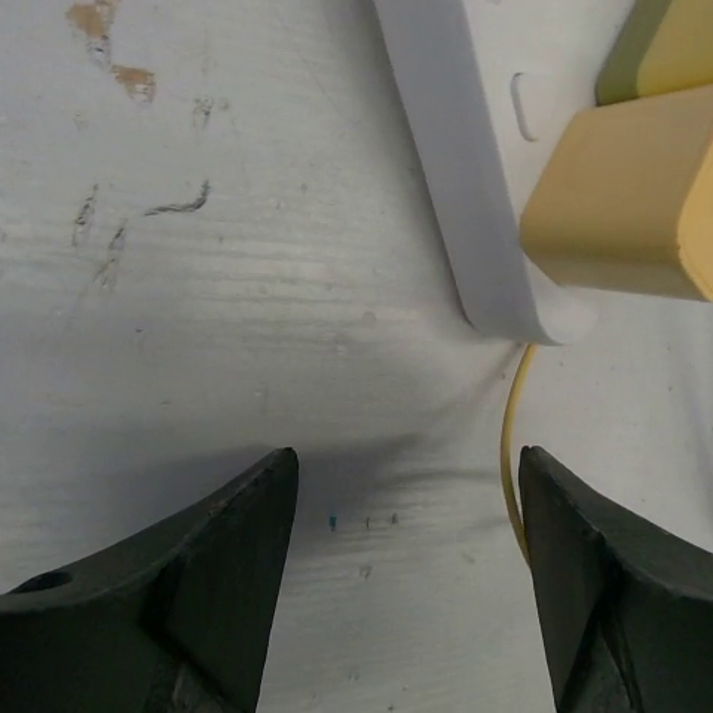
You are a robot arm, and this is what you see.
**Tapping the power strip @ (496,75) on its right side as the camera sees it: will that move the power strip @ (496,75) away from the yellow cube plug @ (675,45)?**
Yes.

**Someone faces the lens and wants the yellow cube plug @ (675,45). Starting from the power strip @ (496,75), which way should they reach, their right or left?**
Left.

